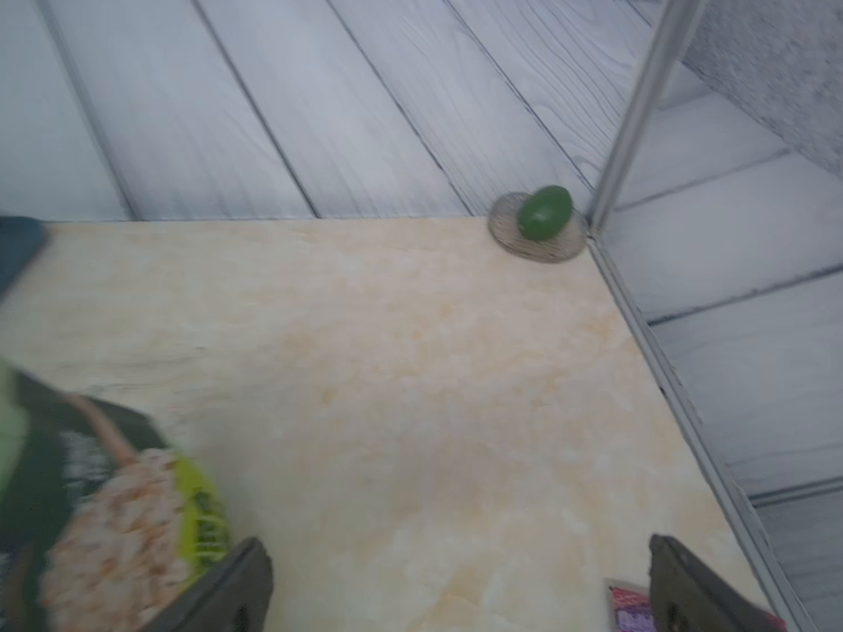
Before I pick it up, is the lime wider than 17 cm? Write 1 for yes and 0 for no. 0
